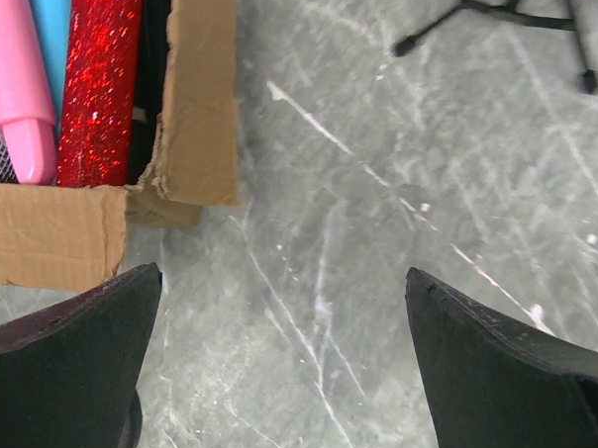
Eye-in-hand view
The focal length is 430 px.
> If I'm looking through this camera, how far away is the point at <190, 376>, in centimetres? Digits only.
35.1
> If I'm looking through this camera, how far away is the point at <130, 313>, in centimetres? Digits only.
12.4
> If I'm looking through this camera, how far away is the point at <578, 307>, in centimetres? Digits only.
35.1
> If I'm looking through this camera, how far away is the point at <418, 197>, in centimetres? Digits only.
36.5
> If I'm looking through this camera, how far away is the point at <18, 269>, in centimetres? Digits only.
24.8
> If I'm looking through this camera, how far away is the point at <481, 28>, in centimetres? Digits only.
38.3
